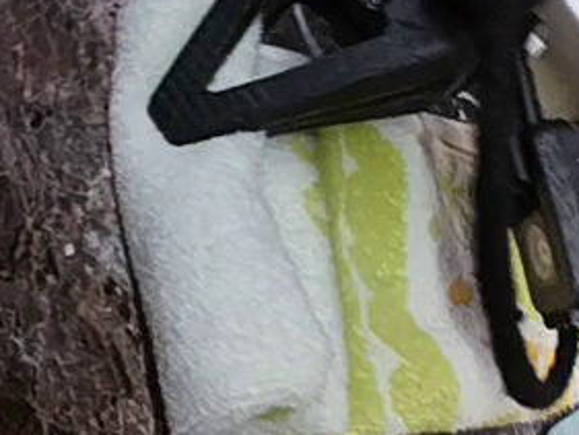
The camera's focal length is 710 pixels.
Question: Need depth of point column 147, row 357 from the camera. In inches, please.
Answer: 6.8 in

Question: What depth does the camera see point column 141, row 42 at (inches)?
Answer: 7.1 in

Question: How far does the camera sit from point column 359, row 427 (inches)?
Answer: 7.4 in

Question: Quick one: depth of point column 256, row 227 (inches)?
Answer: 6.5 in

